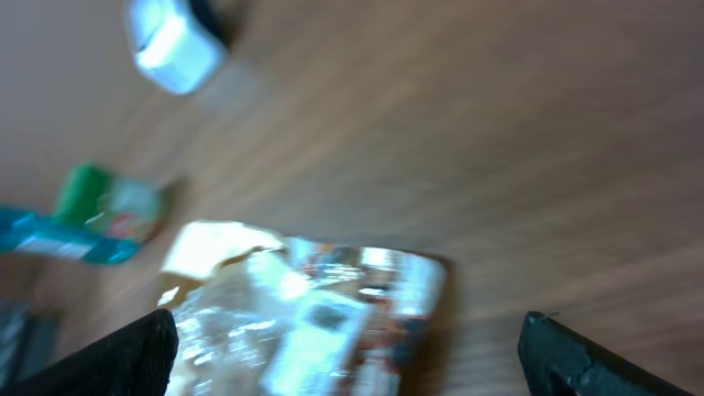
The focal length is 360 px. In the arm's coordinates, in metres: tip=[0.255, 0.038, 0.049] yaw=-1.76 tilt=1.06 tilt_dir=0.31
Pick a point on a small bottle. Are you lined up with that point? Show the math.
Small bottle: at (33, 234)
Spot straight below the gripper: (453, 341)
Offset right in the image ≈ -0.403 m
Offset up in the image ≈ 0.108 m
Image right, in the arm's axes = (cos(yaw), sin(yaw)) = (cos(-1.76), sin(-1.76)) = (-0.188, -0.982)
Image up, in the arm's axes = (-sin(yaw), cos(yaw)) = (0.982, -0.188)
Move = offset right * image right + offset up * image up = -0.403 * (-0.188, -0.982) + 0.108 * (0.982, -0.188) = (0.182, 0.375) m
Goal = tip + move = (0.255, 0.038) + (0.182, 0.375) = (0.437, 0.413) m
Length of the move = sqrt(0.182^2 + 0.375^2) = 0.417 m
Lined up (within 0.02 m)? 0.417 >= 0.02, so no
